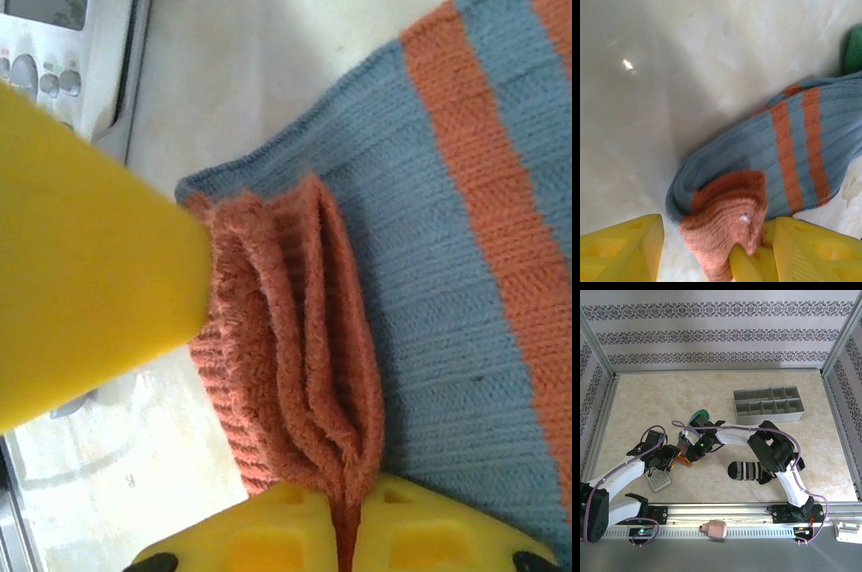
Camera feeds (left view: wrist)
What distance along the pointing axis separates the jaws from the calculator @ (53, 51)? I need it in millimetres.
Roughly 89 millimetres

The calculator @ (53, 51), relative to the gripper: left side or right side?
Left

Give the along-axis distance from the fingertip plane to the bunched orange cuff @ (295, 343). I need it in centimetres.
Roughly 0.5 centimetres

